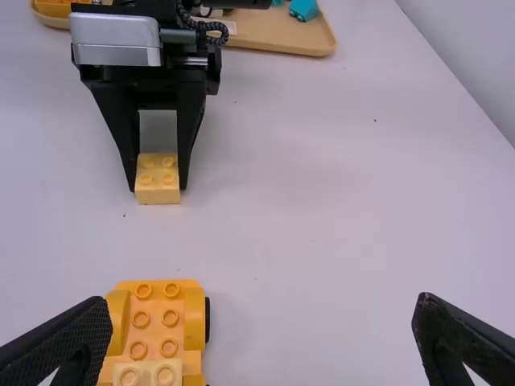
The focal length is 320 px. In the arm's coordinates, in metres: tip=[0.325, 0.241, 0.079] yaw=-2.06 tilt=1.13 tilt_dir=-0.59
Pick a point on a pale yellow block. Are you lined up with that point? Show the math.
Pale yellow block: at (149, 374)
Spot straight below the gripper: (222, 376)
Gap right in the image ≈ -0.038 m
Gap up in the image ≈ -0.005 m
Image right, in the arm's axes = (cos(yaw), sin(yaw)) = (cos(-2.06), sin(-2.06)) = (-0.470, -0.883)
Image up, in the arm's axes = (-sin(yaw), cos(yaw)) = (0.883, -0.470)
Move = gap right · image right + gap up · image up = -0.038 · (-0.470, -0.883) + (-0.005) · (0.883, -0.470) = (0.013, 0.036) m
Goal = tip + move = (0.325, 0.241) + (0.013, 0.036) = (0.338, 0.277) m
Distance to move = √(0.013² + 0.036²) = 0.038 m
Lined up (within 0.02 m)? 0.038 ≥ 0.02, so no
